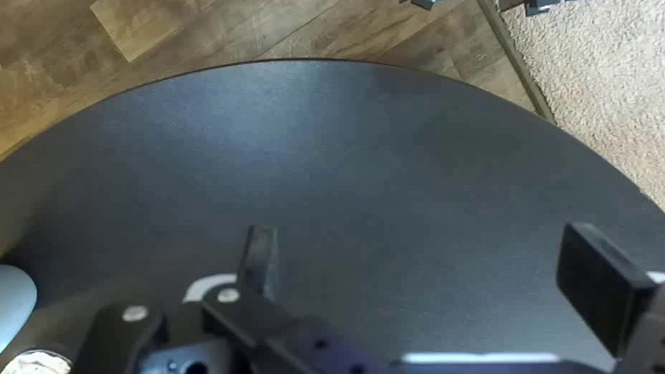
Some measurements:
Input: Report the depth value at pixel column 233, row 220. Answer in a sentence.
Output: The distance between the lens and pixel column 233, row 220 is 54.8 centimetres.
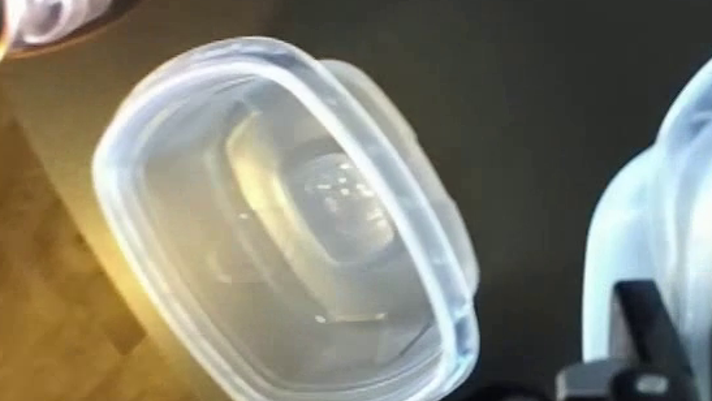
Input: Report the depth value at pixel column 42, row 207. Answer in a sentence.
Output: The distance between the lens and pixel column 42, row 207 is 183.7 centimetres.
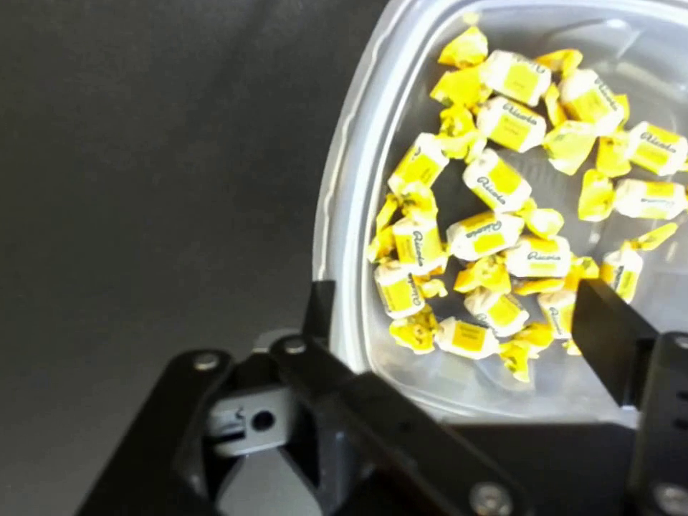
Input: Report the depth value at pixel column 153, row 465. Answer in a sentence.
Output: The distance between the lens and pixel column 153, row 465 is 8.5 centimetres.
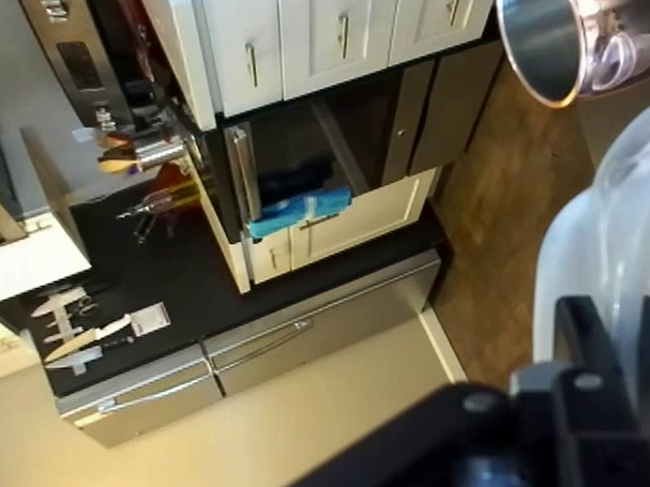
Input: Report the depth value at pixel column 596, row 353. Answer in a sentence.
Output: The distance between the lens and pixel column 596, row 353 is 13.4 centimetres.
